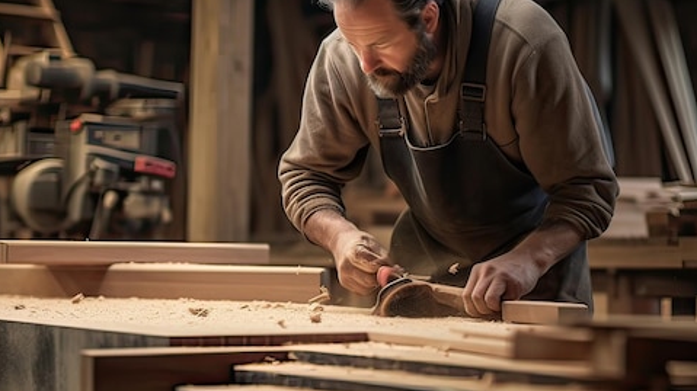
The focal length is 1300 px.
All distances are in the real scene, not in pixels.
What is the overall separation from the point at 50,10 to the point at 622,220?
3.40 m

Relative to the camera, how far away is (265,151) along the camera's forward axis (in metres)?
10.9

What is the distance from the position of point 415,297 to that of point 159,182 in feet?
10.7

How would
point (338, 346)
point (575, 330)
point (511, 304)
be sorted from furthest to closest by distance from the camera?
point (511, 304)
point (338, 346)
point (575, 330)

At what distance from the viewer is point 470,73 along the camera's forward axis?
3550 mm

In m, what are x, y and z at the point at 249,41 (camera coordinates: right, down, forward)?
(-0.49, -0.77, 6.43)

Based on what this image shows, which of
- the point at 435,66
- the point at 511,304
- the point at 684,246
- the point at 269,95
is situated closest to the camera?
the point at 511,304

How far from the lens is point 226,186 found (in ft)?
21.1

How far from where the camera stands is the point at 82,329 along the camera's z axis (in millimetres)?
2529

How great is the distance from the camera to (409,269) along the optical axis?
13.7ft

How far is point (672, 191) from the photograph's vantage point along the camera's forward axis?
7.90 m

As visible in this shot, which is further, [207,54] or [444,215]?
[207,54]

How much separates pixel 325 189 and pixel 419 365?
74.8 inches

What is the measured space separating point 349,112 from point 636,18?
609 centimetres

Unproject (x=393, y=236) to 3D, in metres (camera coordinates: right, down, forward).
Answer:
(0.15, 0.13, 4.28)

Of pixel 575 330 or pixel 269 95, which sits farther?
pixel 269 95

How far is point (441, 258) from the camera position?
4.09m

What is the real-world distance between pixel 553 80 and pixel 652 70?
6106mm

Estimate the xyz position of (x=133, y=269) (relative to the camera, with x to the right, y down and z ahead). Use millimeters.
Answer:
(-628, 216, 3765)

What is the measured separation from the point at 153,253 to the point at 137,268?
17 cm

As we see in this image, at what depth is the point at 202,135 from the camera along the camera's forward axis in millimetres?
6438

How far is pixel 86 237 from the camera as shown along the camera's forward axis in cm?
608
